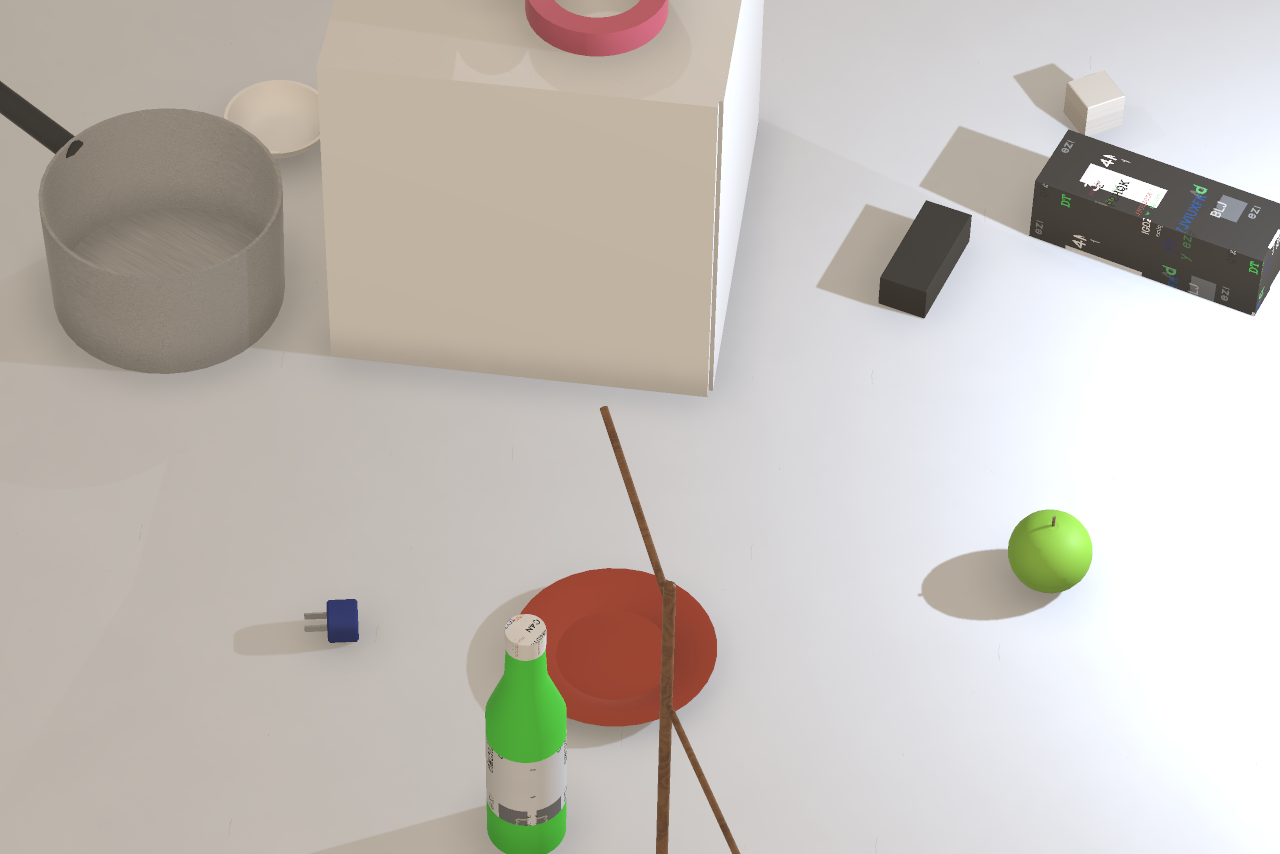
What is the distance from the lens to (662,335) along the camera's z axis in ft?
12.265

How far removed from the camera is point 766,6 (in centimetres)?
411.1

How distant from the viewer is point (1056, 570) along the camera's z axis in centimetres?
360.5

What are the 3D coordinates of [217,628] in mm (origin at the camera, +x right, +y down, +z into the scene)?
(-332, 158, 3609)

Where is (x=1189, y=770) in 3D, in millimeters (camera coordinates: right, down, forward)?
(422, 264, 3526)

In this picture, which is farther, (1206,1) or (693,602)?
(1206,1)

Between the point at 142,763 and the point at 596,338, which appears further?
the point at 596,338

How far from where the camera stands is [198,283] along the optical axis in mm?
3722

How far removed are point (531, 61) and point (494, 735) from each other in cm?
55.2

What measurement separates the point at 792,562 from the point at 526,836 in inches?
14.31

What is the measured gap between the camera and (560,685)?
3563 mm

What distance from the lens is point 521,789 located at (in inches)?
133.79

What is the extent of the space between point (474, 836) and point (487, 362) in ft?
1.579

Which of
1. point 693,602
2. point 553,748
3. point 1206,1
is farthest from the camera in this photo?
point 1206,1

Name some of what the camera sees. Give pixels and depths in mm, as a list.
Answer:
- block (1094, 104): 3976 mm
- bottle (526, 747): 3362 mm

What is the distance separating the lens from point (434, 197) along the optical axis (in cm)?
365.8

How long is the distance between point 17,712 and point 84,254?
0.495 meters

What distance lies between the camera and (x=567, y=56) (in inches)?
141.02
